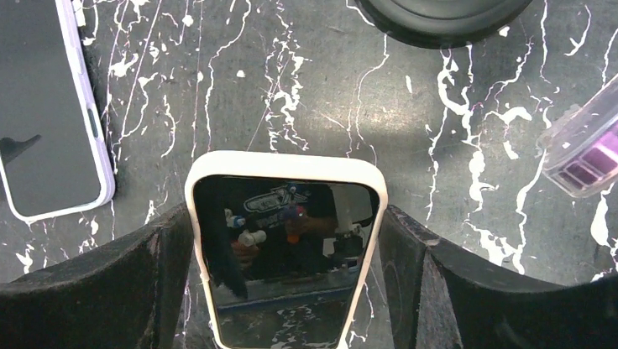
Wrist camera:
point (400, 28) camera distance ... 20.0 cm.
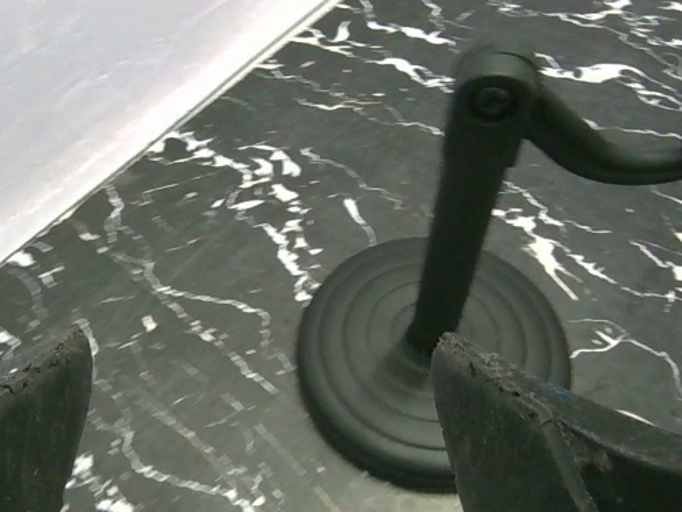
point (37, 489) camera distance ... 10.6 cm.
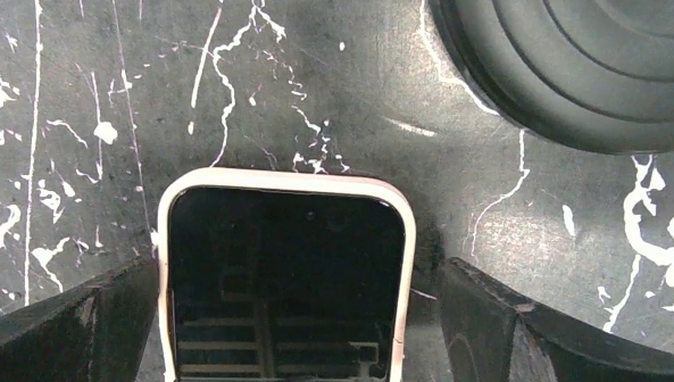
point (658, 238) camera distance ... 15.3 cm.
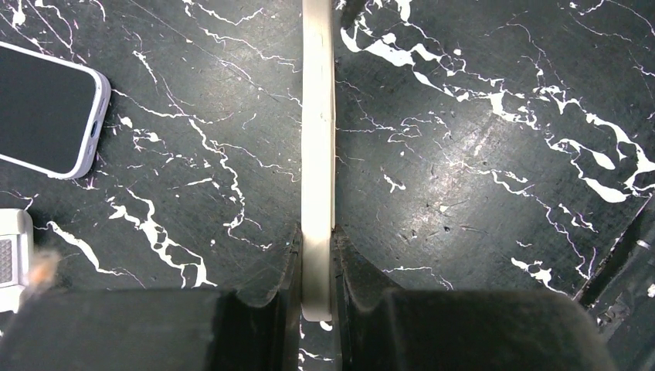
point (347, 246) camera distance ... 10.9 cm.
